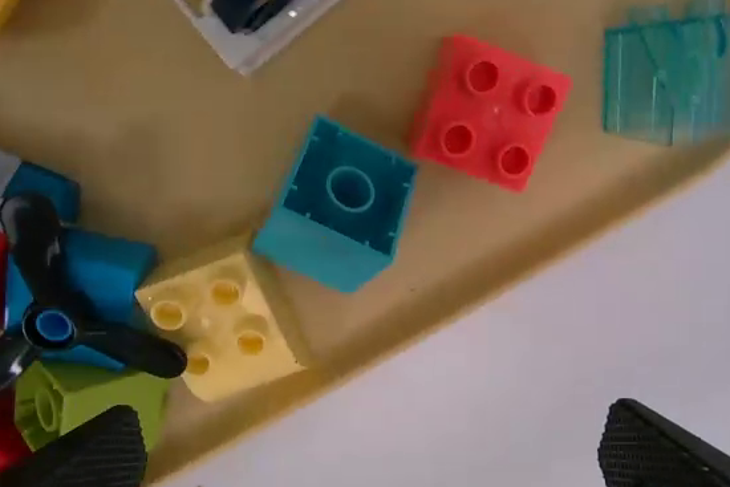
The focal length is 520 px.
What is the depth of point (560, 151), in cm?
15.6
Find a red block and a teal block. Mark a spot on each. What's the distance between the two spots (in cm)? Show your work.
Red block: at (490, 113), depth ~ 13.3 cm
Teal block: at (337, 219), depth ~ 13.4 cm
Gap in the image plane ~ 4.8 cm
Depth gap = 13.4 - 13.3 = 0.1 cm
Total distance = sqrt(gap in the image plane**2 + depth gap**2) = sqrt(4.8**2 + 0.1**2) = 4.8 cm
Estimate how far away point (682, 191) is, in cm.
15.8
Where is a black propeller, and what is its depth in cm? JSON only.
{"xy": [49, 325], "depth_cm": 13.2}
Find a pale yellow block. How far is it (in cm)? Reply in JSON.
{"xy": [224, 323], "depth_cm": 14.4}
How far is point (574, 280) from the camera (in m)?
0.175
